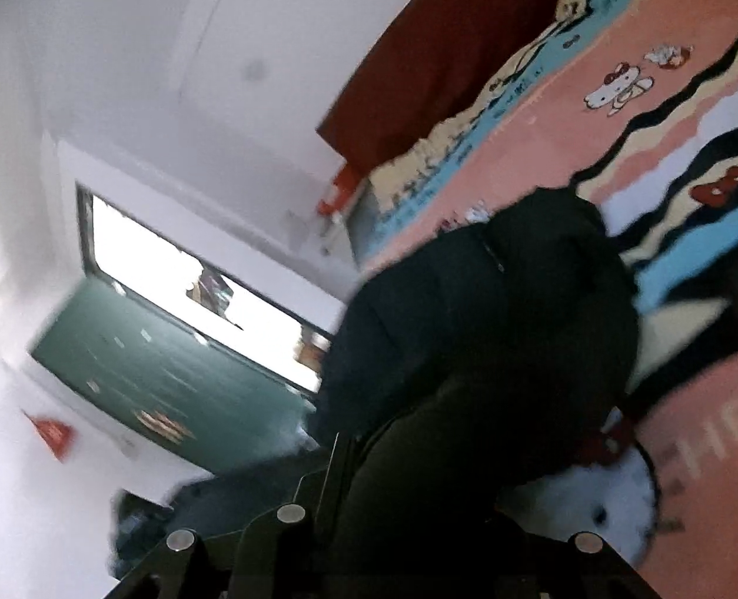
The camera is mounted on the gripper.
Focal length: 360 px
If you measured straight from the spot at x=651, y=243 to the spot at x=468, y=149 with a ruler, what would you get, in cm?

approx. 96.5 cm

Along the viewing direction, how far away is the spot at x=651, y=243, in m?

approx. 0.249 m

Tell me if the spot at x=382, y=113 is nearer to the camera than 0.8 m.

no

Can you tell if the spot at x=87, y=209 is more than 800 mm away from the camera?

yes

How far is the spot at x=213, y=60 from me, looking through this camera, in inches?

approx. 63.8 in

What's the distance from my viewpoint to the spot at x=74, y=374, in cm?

approx. 164.8 cm

